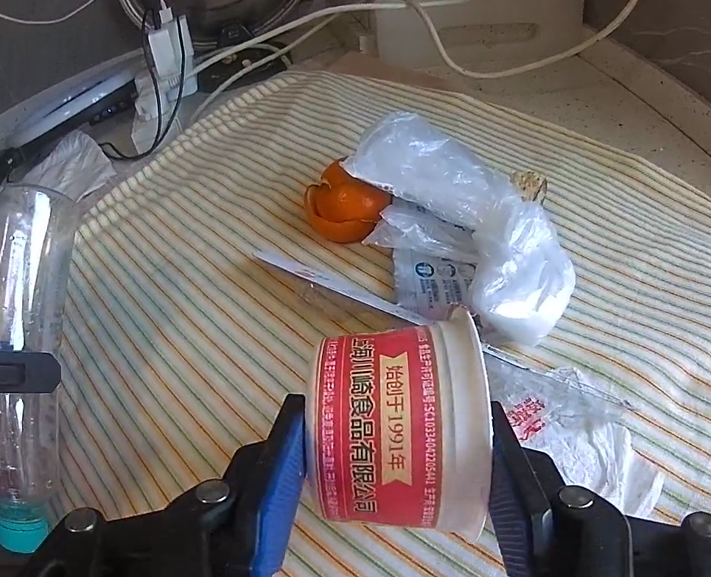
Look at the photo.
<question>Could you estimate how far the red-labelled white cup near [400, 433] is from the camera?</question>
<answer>4.1 inches.</answer>
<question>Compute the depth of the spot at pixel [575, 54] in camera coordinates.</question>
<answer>19.8 inches.</answer>
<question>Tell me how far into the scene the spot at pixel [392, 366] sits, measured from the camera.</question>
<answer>4.5 inches.</answer>
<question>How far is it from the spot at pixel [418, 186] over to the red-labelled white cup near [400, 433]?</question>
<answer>6.9 inches.</answer>
